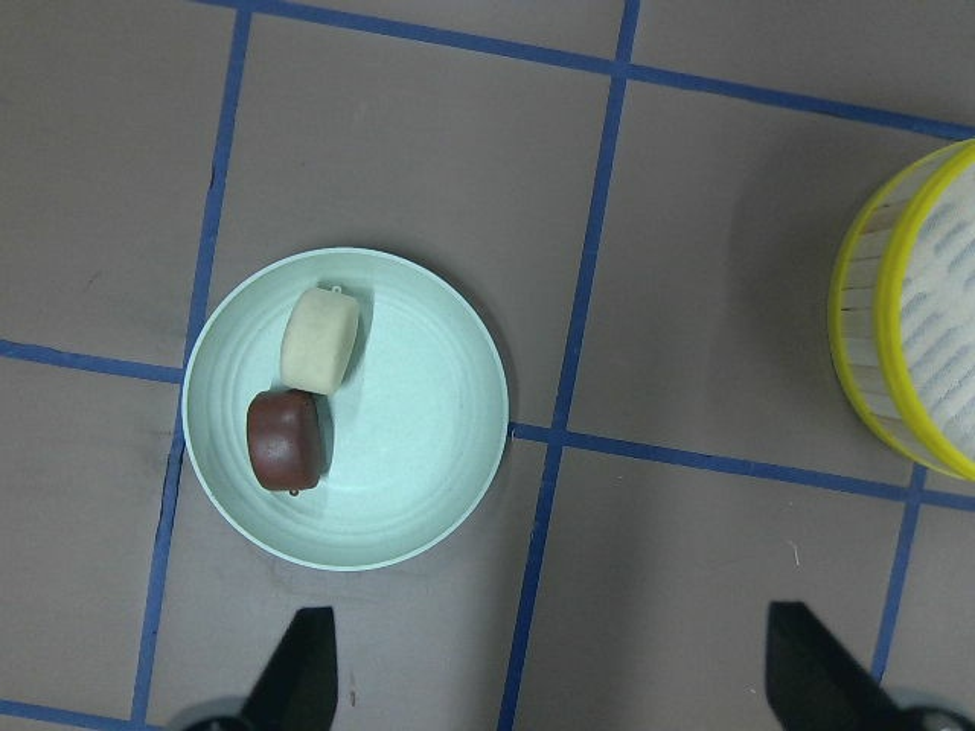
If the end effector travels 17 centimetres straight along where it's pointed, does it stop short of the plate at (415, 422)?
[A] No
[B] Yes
[B]
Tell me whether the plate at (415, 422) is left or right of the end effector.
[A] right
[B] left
[B]
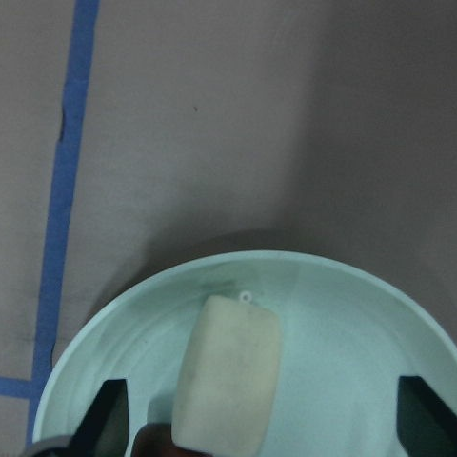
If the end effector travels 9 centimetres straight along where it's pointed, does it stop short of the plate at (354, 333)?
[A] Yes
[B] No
[B]
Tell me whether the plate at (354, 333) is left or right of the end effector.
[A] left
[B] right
[B]
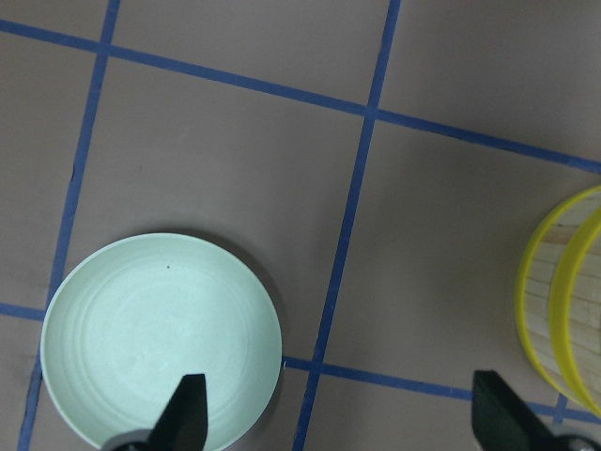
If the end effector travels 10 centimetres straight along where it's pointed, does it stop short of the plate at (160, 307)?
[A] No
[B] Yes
[B]
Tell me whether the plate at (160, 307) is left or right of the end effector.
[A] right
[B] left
[B]
